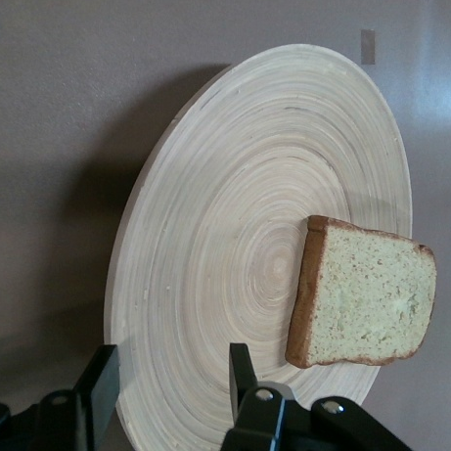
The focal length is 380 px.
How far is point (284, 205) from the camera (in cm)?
26.0
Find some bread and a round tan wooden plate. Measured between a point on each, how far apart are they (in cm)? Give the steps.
Bread: at (367, 282), depth ≈ 28.9 cm
Round tan wooden plate: at (289, 137), depth ≈ 24.5 cm
Offset across the image ≈ 12.3 cm
Depth offset = 28.9 - 24.5 = 4.4 cm
Straight-line distance = √(offset across the image² + depth offset²) = √(12.3² + 4.4²) = 13.1 cm
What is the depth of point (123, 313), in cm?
17.0
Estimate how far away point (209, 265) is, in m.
0.224
